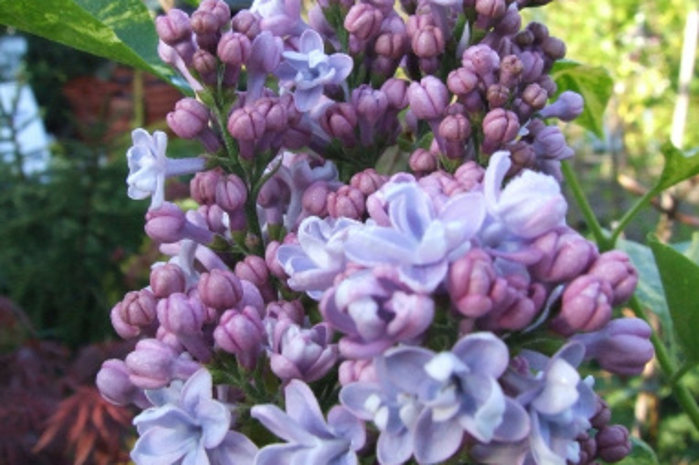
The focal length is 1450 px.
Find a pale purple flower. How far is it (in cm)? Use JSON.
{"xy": [436, 400], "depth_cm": 19.6}
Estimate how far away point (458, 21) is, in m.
0.275
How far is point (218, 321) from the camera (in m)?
0.235
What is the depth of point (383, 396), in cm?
20.1
